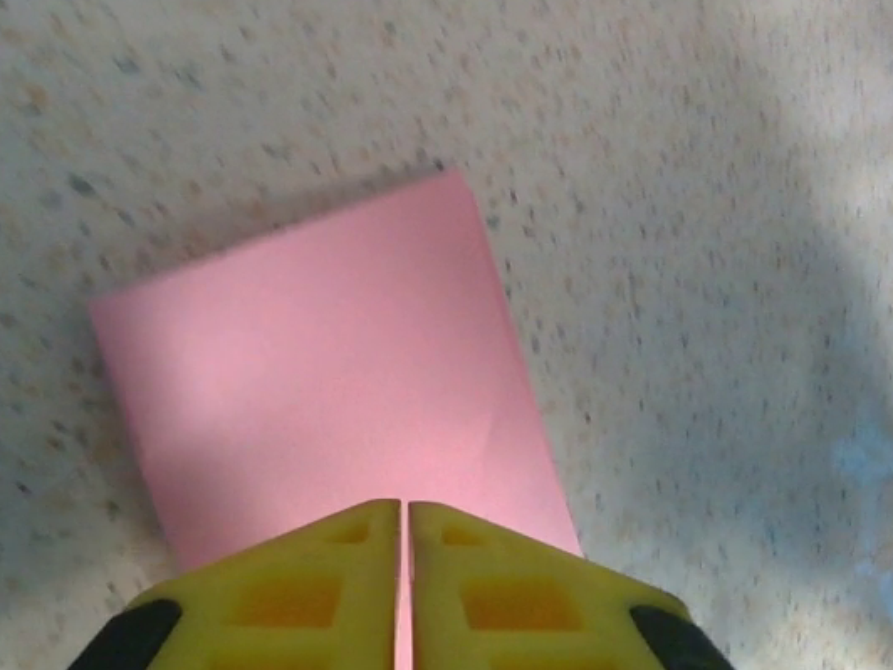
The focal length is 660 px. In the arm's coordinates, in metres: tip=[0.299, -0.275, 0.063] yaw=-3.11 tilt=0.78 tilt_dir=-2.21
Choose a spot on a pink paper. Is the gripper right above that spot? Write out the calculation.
Pink paper: pixel (321, 368)
Going straight down, the gripper lands at: (276, 483)
Error right in the picture ≈ 0.010 m
Error up in the picture ≈ 0.024 m
Picture right, in the arm's axes = (cos(yaw), sin(yaw)) = (cos(-3.11), sin(-3.11)) = (-1.000, -0.032)
Picture up, in the arm's axes = (-sin(yaw), cos(yaw)) = (0.032, -1.000)
Move = error right × picture right + error up × picture up = 0.010 × (-1.000, -0.032) + 0.024 × (0.032, -1.000) = (-0.009, -0.024) m
Target = tip + move = (0.299, -0.275) + (-0.009, -0.024) = (0.290, -0.299) m
Length of the move = √((-0.009)² + (-0.024)²) = 0.026 m
Lined up (within 0.02 m)? 0.026 ≥ 0.02, so no
